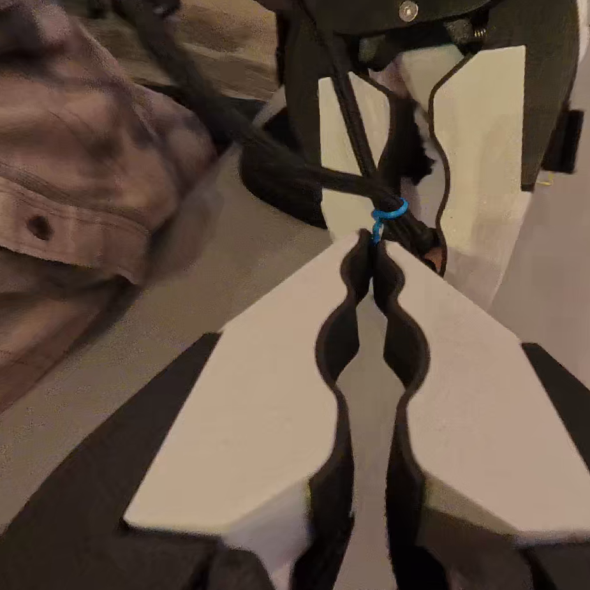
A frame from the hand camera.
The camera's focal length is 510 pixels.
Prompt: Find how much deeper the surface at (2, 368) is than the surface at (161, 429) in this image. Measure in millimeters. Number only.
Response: 212

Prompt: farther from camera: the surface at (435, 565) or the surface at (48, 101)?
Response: surface at (48, 101)

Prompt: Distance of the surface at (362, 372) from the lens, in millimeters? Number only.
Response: 299

